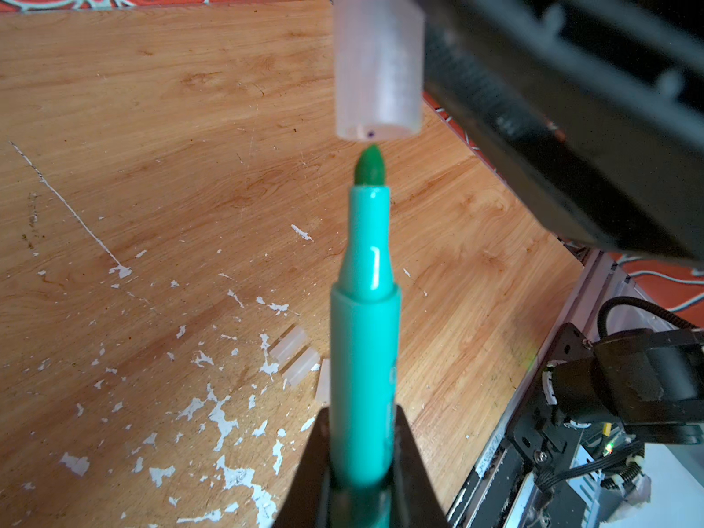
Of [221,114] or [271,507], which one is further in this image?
[221,114]

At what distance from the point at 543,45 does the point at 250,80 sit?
0.497 m

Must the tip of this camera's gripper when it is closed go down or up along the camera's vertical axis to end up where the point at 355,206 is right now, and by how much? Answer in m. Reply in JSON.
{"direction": "up", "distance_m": 0.057}

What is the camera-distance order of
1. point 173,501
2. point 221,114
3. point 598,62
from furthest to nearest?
point 221,114
point 173,501
point 598,62

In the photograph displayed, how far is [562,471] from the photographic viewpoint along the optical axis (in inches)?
12.69

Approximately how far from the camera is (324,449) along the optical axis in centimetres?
6.9

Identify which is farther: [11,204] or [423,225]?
[423,225]

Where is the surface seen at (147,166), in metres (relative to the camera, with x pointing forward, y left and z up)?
(0.329, 0.228, 0.103)

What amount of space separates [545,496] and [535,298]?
22.3 centimetres

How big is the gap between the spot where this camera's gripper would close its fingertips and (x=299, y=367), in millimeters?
201

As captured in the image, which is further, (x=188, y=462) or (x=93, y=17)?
(x=93, y=17)

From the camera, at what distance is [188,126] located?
1.208ft

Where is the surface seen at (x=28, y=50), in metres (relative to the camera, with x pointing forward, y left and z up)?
(0.342, 0.379, 0.234)

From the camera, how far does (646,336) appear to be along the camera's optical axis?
263 mm

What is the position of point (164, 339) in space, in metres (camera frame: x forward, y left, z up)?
(0.265, 0.165, -0.061)

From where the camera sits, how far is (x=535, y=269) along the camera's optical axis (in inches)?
17.96

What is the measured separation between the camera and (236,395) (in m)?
0.264

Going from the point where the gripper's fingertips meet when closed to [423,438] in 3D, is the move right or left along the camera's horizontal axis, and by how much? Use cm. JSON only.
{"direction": "right", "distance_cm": 7.1}

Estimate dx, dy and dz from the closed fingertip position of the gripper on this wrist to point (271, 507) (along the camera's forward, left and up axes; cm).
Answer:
(14.4, 6.3, -13.1)

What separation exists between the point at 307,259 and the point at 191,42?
0.368 metres

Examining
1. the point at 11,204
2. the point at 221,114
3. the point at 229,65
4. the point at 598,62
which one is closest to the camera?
the point at 598,62

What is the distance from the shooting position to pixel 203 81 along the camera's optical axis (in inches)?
16.04

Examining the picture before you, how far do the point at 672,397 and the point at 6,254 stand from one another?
0.566m

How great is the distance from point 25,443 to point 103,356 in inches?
2.44

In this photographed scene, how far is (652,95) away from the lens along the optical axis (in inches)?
1.36

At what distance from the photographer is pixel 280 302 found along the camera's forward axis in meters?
0.312

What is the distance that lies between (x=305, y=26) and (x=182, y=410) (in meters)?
0.610
